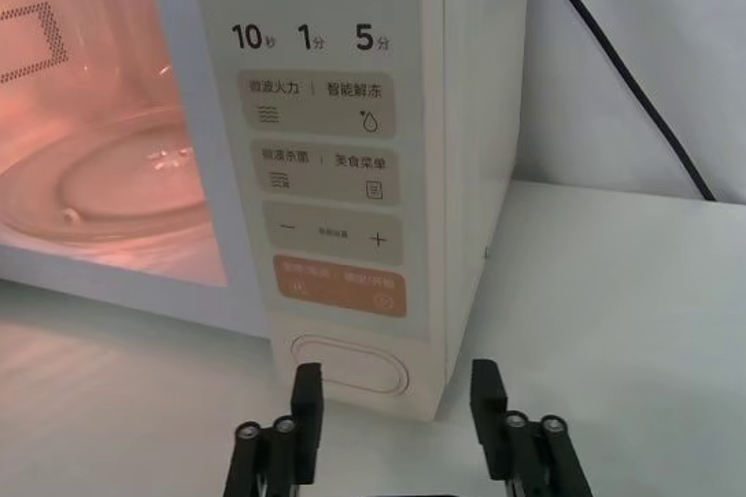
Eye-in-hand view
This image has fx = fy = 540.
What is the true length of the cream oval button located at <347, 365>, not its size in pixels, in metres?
I'd put the cream oval button located at <347, 365> at 0.057 m.
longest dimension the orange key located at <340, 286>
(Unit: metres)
Roughly 0.058 m at its longest.
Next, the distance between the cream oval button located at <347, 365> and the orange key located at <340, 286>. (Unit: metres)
Straight line: 0.047 m.
